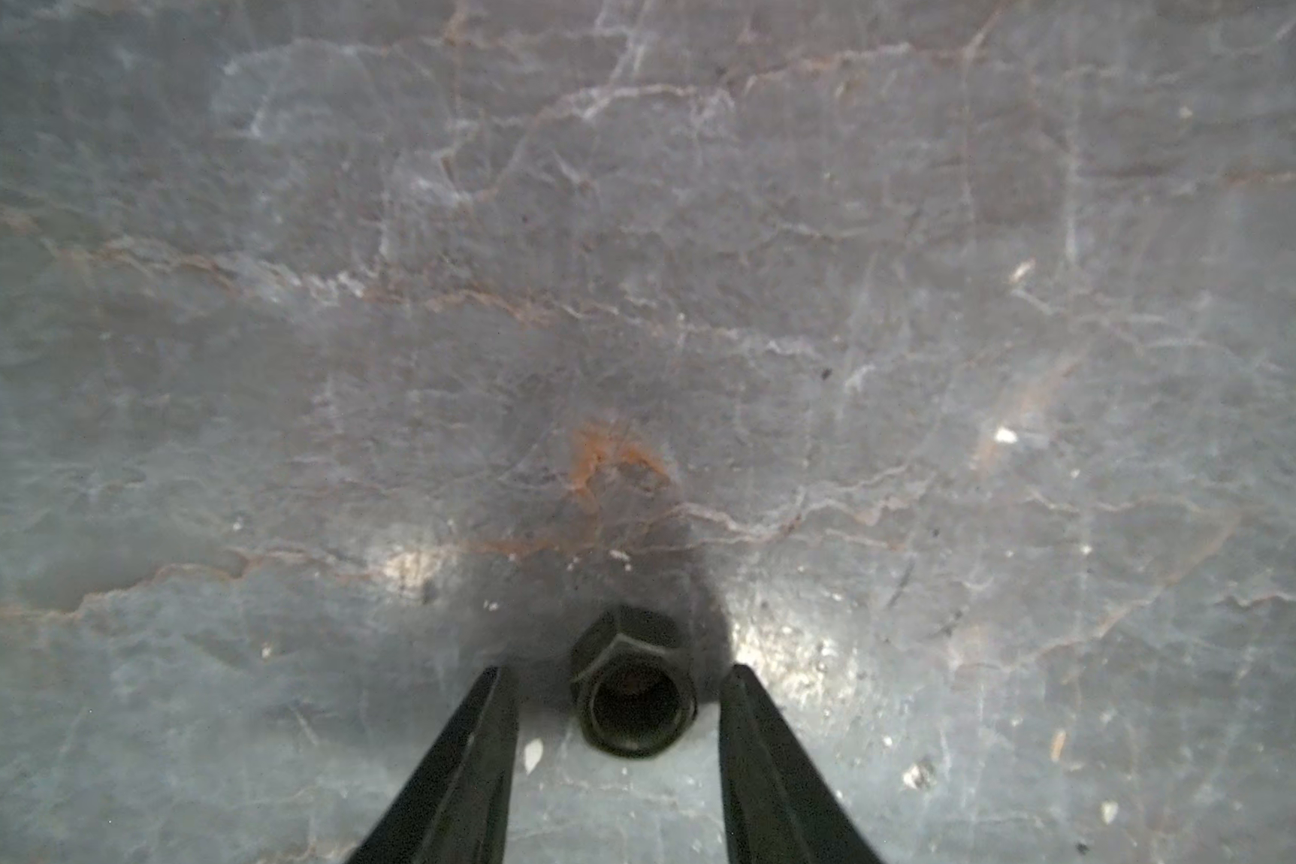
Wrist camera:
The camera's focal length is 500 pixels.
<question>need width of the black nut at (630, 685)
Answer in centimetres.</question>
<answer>Around 2.1 cm, I'd say.</answer>
